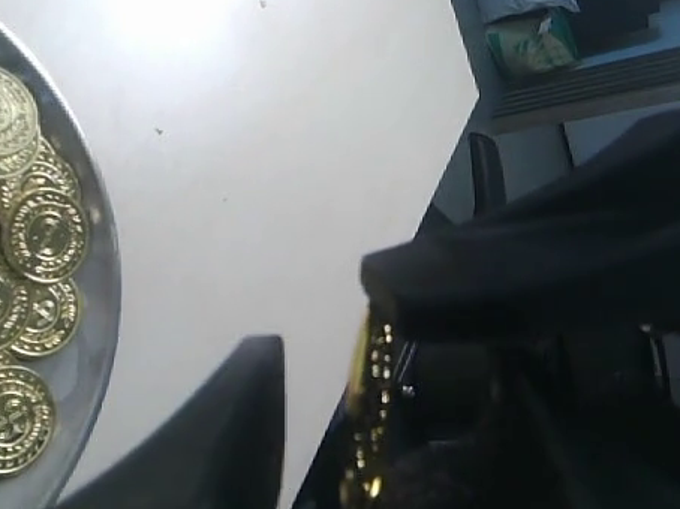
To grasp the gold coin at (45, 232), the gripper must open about 0.03 metres.
